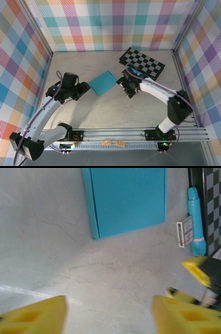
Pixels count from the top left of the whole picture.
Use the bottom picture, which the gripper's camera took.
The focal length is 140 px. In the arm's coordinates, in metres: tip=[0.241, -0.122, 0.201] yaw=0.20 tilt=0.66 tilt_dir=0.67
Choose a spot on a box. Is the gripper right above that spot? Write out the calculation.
Box: pixel (127, 199)
Spot straight below the gripper: (50, 256)
Offset right in the image: about 0.147 m
Offset up in the image: about 0.107 m
Image right, in the arm's axes = (cos(yaw), sin(yaw)) = (cos(0.20), sin(0.20)) = (0.980, 0.199)
Image up, in the arm's axes = (-sin(yaw), cos(yaw)) = (-0.199, 0.980)
Move = offset right * image right + offset up * image up = 0.147 * (0.980, 0.199) + 0.107 * (-0.199, 0.980) = (0.123, 0.134) m
Target = tip + move = (0.241, -0.122) + (0.123, 0.134) = (0.364, 0.012) m
Length of the move = sqrt(0.123^2 + 0.134^2) = 0.182 m
Lined up (within 0.02 m)? 0.182 >= 0.02, so no
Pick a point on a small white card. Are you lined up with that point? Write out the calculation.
Small white card: pixel (184, 233)
Spot straight below the gripper: (50, 256)
Offset right in the image: about 0.398 m
Offset up in the image: about 0.029 m
Image right, in the arm's axes = (cos(yaw), sin(yaw)) = (cos(0.20), sin(0.20)) = (0.980, 0.199)
Image up, in the arm's axes = (-sin(yaw), cos(yaw)) = (-0.199, 0.980)
Move = offset right * image right + offset up * image up = 0.398 * (0.980, 0.199) + 0.029 * (-0.199, 0.980) = (0.384, 0.108) m
Target = tip + move = (0.241, -0.122) + (0.384, 0.108) = (0.625, -0.014) m
Length of the move = sqrt(0.384^2 + 0.108^2) = 0.399 m
Lined up (within 0.02 m)? 0.399 >= 0.02, so no
